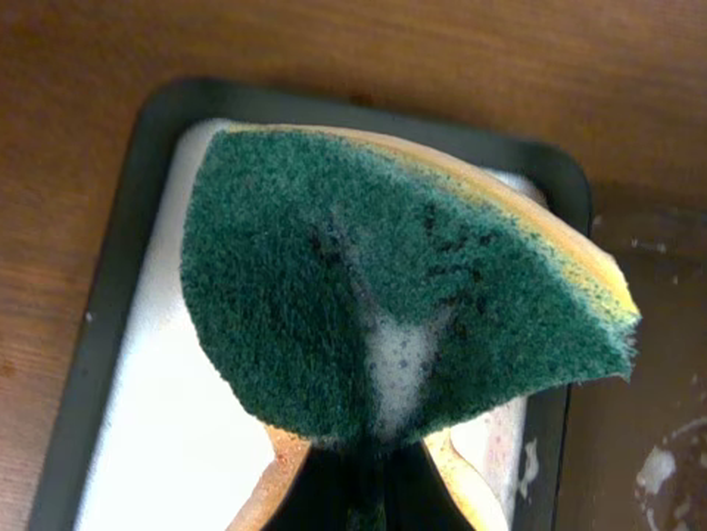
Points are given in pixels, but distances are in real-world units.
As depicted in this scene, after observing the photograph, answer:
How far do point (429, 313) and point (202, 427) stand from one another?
0.158 m

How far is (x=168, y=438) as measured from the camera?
203mm

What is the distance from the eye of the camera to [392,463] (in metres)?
0.070

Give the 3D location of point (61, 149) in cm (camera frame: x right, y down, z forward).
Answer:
(-14.2, -5.6, 23.6)

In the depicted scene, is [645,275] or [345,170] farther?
[645,275]

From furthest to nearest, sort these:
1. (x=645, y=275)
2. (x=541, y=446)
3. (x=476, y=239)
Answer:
(x=645, y=275) > (x=541, y=446) > (x=476, y=239)

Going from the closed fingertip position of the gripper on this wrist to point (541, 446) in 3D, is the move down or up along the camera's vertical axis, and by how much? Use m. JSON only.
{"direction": "down", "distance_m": 0.039}

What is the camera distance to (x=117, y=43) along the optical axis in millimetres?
245

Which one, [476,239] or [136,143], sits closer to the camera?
[476,239]

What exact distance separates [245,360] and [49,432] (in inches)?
7.40

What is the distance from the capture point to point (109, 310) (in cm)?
20.2

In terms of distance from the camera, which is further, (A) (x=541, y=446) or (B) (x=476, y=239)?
(A) (x=541, y=446)

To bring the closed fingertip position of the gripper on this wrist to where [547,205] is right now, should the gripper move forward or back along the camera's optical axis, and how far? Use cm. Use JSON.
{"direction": "forward", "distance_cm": 11.2}

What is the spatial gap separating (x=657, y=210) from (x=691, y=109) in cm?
6.1

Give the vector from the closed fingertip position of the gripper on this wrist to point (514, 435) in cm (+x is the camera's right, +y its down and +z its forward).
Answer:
(6.7, 4.0, 10.8)

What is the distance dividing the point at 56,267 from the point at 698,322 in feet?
1.009

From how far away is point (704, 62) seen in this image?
248 mm

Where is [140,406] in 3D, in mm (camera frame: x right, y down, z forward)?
(-89, 59, 204)

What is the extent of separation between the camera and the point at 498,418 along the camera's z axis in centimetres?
20.4

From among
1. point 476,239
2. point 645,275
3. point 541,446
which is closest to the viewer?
point 476,239

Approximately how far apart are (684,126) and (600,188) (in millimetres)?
60

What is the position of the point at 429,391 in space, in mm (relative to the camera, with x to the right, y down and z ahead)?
(13, 21, 78)

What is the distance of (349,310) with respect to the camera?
0.261ft

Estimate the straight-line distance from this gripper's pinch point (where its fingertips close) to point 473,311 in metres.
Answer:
0.035

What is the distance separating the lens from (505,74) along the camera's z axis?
0.245m

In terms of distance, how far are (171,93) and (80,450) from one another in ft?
0.508

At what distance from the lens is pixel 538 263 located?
0.254ft
